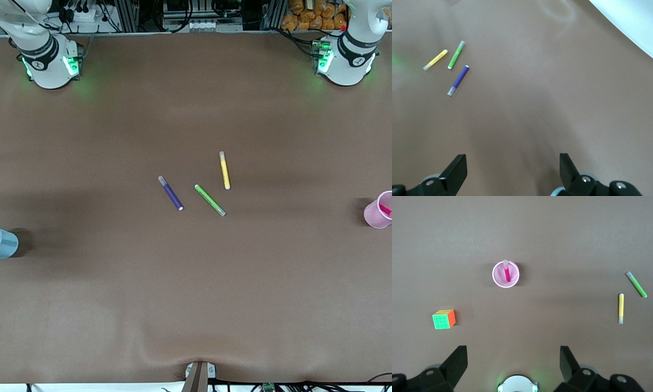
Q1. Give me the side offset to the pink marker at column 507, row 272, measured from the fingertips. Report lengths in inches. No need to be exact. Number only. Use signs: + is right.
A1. -2

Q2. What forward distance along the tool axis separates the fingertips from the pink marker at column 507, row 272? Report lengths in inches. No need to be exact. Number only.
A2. 16

